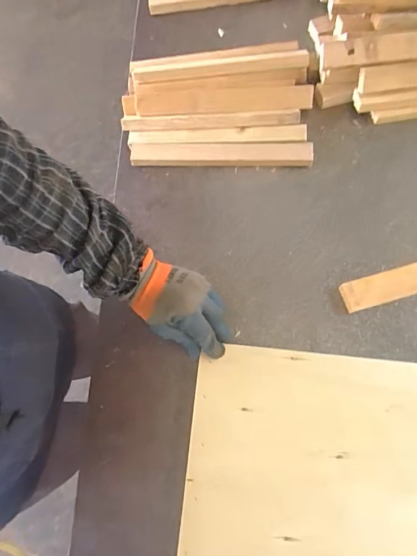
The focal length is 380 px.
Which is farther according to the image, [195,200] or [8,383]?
[195,200]

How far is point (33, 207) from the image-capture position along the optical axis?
36.9cm

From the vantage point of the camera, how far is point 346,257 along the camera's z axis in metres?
0.554

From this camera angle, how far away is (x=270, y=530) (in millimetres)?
441

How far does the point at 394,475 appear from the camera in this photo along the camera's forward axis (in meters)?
0.462

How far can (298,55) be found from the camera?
0.615 meters

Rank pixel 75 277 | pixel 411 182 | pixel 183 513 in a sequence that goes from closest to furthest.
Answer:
pixel 183 513
pixel 411 182
pixel 75 277

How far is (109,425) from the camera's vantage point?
1.675ft

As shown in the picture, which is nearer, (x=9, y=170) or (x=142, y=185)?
(x=9, y=170)

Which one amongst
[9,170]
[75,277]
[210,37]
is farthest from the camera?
[75,277]

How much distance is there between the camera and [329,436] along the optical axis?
1.546ft

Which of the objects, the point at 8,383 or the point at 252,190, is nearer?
the point at 8,383

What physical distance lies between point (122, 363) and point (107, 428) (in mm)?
85

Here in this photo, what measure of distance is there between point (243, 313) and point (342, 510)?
0.265m

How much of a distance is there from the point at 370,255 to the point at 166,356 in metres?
0.328

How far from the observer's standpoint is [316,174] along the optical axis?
0.601 metres

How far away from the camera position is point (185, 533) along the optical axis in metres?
0.439

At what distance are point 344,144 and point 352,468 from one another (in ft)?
1.569

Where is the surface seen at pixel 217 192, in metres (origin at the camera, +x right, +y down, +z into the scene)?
(0.015, -0.135, 0.605)

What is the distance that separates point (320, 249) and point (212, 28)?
0.483 m

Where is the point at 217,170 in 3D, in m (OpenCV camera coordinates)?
(0.014, -0.172, 0.615)

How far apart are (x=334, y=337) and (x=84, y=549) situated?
1.349 feet

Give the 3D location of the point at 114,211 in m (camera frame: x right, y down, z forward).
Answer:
(-0.111, -0.079, 0.450)
